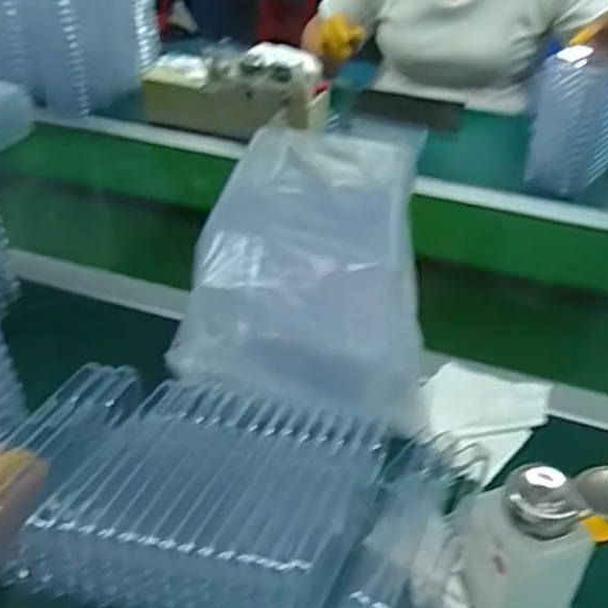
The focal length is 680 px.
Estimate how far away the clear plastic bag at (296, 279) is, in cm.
58.7
